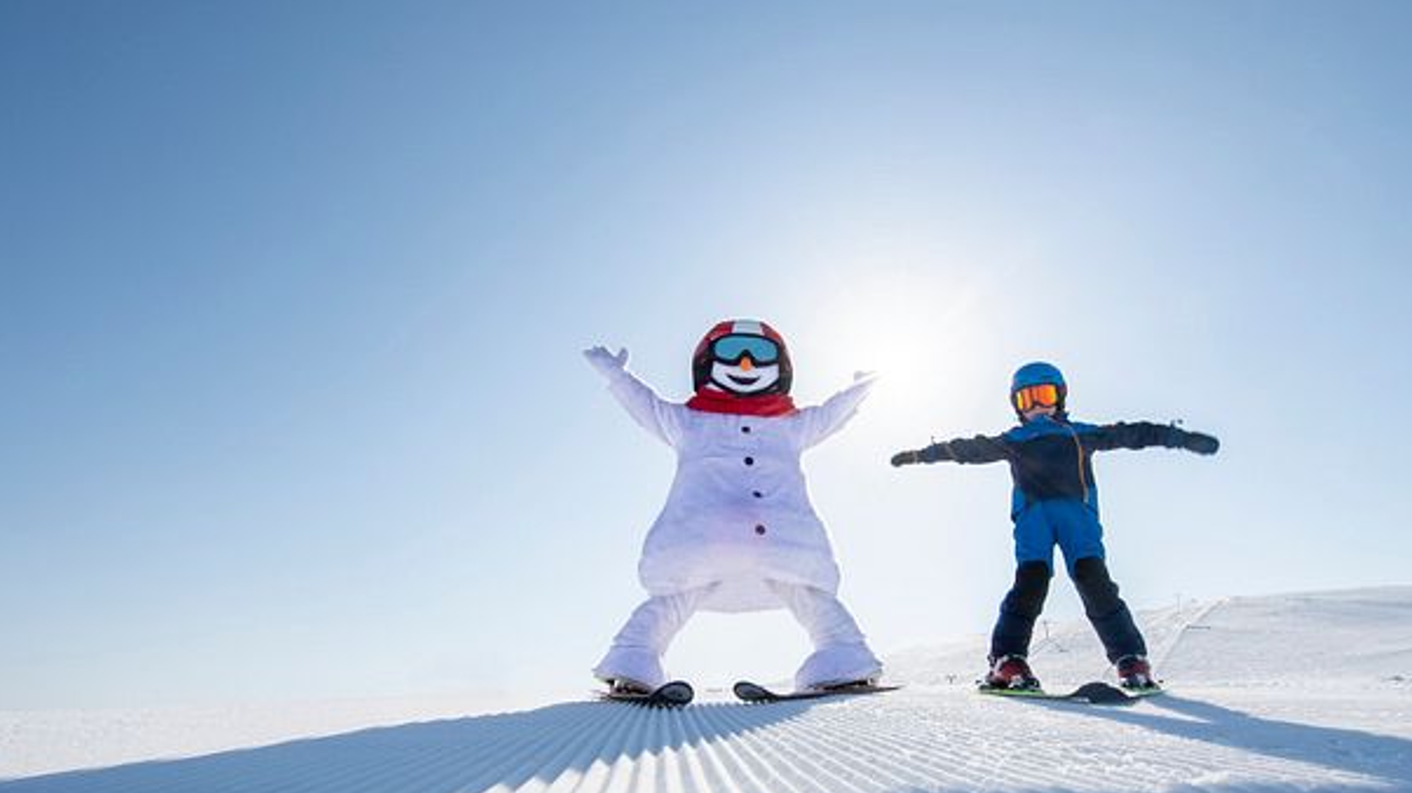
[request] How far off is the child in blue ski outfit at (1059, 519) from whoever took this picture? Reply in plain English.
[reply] Depth: 12.1 feet.
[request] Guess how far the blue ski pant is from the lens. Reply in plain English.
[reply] Somewhere near 11.8 feet.
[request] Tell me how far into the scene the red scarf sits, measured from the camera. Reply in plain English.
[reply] It's about 12.9 feet away.
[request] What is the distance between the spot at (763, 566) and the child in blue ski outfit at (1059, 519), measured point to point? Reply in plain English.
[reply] Somewhere around 3.6 feet.
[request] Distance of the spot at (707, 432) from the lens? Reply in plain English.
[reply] It's about 12.8 feet away.
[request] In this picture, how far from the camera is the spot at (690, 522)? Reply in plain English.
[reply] 12.2 feet, roughly.
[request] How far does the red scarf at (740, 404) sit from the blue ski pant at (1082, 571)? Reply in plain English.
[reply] Close to 4.7 feet.
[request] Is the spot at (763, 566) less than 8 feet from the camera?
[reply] no
